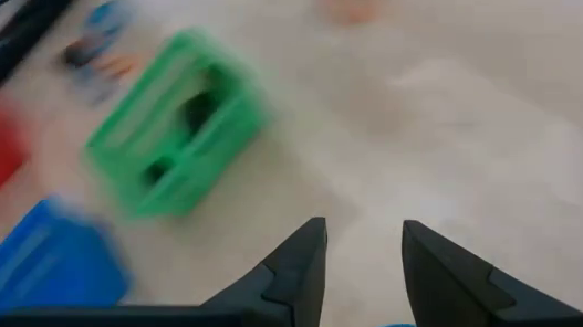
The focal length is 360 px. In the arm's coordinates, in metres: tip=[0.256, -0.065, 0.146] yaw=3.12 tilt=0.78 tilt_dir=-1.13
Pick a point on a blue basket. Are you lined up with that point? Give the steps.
Blue basket: pixel (52, 266)
Spot straight below the gripper: (438, 265)
Gap right in the picture ≈ -0.383 m
Gap up in the picture ≈ 0.004 m
Picture right, in the arm's axes = (cos(yaw), sin(yaw)) = (cos(3.12), sin(3.12)) = (-1.000, 0.022)
Picture up, in the arm's axes = (-sin(yaw), cos(yaw)) = (-0.022, -1.000)
Move = gap right × picture right + gap up × picture up = -0.383 × (-1.000, 0.022) + 0.004 × (-0.022, -1.000) = (0.383, -0.012) m
Goal = tip + move = (0.256, -0.065) + (0.383, -0.012) = (0.639, -0.077) m
Length of the move = √(0.383² + (-0.012)²) = 0.383 m
Lined up (within 0.02 m)? 0.383 ≥ 0.02, so no
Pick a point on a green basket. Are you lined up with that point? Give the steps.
Green basket: pixel (163, 147)
Spot straight below the gripper: (438, 265)
Gap right in the picture ≈ -0.264 m
Gap up in the picture ≈ 0.122 m
Picture right, in the arm's axes = (cos(yaw), sin(yaw)) = (cos(3.12), sin(3.12)) = (-1.000, 0.022)
Picture up, in the arm's axes = (-sin(yaw), cos(yaw)) = (-0.022, -1.000)
Move = gap right × picture right + gap up × picture up = -0.264 × (-1.000, 0.022) + 0.122 × (-0.022, -1.000) = (0.261, -0.128) m
Goal = tip + move = (0.256, -0.065) + (0.261, -0.128) = (0.517, -0.193) m
Length of the move = √(0.261² + (-0.128)²) = 0.291 m
Lined up (within 0.02 m)? 0.291 ≥ 0.02, so no
